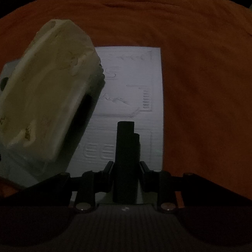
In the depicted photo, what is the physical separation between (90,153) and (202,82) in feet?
0.772

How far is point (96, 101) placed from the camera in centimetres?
20.5

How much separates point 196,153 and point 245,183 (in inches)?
5.04

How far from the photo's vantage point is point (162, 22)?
0.285m

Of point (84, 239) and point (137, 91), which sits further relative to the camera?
point (137, 91)

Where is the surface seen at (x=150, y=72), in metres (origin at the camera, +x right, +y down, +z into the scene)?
(0.039, -0.085, 0.212)

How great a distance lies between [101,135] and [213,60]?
282 millimetres

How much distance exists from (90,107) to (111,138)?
0.056 m

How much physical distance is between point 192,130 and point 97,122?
15.2 cm

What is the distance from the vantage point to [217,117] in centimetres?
22.2

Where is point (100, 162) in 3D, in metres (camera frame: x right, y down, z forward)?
(-0.035, 0.048, 0.185)

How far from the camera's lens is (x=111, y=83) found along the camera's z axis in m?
0.211

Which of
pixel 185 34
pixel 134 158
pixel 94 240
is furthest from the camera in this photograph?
pixel 185 34

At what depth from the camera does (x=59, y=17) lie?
12.78 inches

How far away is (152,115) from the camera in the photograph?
195mm

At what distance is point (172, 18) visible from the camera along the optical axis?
0.945 feet

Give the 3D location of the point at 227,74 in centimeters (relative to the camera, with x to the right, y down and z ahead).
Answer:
(22.1, -11.5, 24.1)

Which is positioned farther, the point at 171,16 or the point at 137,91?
the point at 171,16

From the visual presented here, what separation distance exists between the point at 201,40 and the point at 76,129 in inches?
13.15

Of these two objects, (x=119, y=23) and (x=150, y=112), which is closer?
(x=150, y=112)

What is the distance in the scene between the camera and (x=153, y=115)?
194 mm

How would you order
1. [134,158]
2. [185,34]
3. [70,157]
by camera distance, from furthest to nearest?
[185,34]
[70,157]
[134,158]

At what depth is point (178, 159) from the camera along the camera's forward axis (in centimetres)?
21.1
